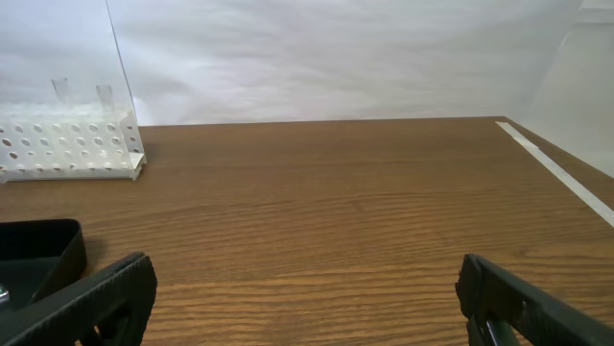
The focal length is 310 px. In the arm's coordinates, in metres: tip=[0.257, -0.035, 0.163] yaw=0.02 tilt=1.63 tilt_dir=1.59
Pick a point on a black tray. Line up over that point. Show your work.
Black tray: pixel (43, 259)
Spot straight below the gripper: below the image
Offset right in the image ≈ -0.270 m
Offset up in the image ≈ 0.137 m
Image right, in the arm's axes = (cos(yaw), sin(yaw)) = (cos(0.02), sin(0.02)) = (1.000, 0.020)
Image up, in the arm's axes = (-sin(yaw), cos(yaw)) = (-0.020, 1.000)
Move = offset right × image right + offset up × image up = -0.270 × (1.000, 0.020) + 0.137 × (-0.020, 1.000) = (-0.273, 0.132) m
Target = tip + move = (0.257, -0.035) + (-0.273, 0.132) = (-0.016, 0.097) m
Distance to move = √((-0.273)² + 0.132²) = 0.303 m
Lined up before moving (within 0.02 m)? 0.303 ≥ 0.02, so no
